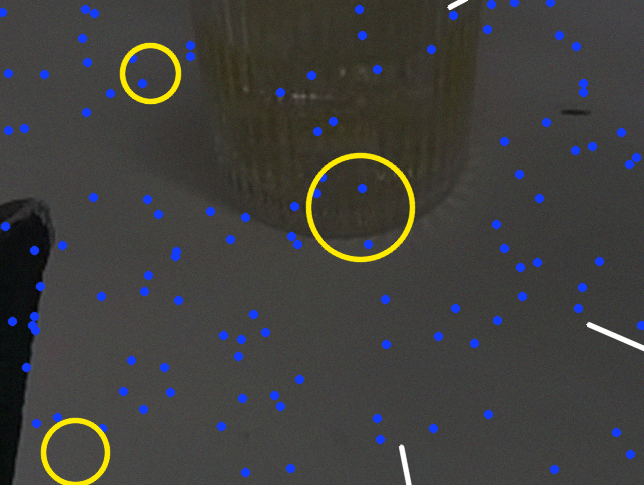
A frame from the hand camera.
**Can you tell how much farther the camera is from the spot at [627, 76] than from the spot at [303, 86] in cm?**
6.8 centimeters

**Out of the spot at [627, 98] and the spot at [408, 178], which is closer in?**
the spot at [408, 178]

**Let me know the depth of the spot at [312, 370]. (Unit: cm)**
22.0 centimeters

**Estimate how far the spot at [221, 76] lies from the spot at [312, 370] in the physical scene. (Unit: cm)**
6.8 centimeters

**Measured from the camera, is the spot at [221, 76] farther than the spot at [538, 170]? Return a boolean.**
false

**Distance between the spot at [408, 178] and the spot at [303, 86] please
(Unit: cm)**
3.9 centimeters

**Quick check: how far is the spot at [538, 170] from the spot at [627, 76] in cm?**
4.7 centimeters

